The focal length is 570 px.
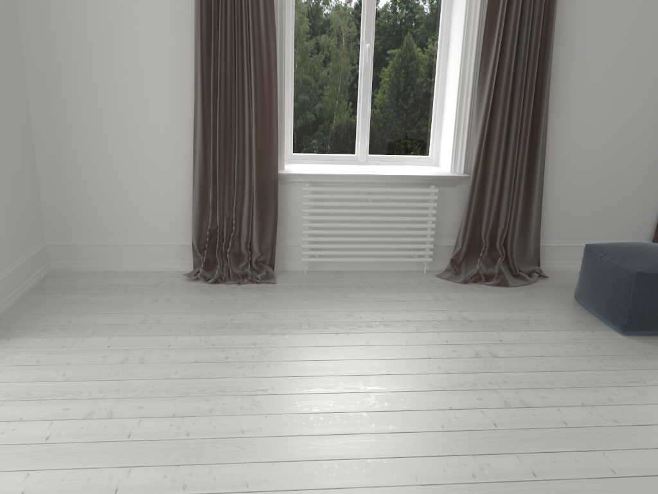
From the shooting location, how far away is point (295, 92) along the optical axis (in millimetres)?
3908

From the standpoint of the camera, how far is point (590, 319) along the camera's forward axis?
3.24m

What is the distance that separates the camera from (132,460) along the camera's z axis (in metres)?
1.95

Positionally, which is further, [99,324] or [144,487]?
[99,324]

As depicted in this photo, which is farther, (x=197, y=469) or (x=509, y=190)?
(x=509, y=190)

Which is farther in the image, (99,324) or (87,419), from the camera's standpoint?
(99,324)

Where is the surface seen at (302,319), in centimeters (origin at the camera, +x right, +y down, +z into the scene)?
(-14, 40, 312)

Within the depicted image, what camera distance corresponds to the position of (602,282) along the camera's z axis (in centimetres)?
313

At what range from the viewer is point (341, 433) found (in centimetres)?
214

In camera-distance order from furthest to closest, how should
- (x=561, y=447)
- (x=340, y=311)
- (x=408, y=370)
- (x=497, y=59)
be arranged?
(x=497, y=59) → (x=340, y=311) → (x=408, y=370) → (x=561, y=447)

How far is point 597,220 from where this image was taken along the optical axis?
13.2 ft

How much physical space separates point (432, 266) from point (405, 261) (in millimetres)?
244

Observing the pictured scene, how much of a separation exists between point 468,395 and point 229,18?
2.43 meters

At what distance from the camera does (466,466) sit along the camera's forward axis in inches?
77.8

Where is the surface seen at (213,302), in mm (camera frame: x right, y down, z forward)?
(-668, 322, 3303)

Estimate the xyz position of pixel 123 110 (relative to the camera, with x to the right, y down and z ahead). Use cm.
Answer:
(-126, -84, 350)

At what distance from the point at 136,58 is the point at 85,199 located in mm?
942

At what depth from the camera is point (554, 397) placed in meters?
2.43

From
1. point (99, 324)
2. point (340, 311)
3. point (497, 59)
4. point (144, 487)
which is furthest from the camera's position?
point (497, 59)

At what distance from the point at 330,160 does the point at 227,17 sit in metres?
1.19

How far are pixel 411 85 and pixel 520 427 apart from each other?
99.7 inches

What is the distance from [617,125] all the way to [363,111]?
1702mm

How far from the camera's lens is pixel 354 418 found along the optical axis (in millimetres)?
2233
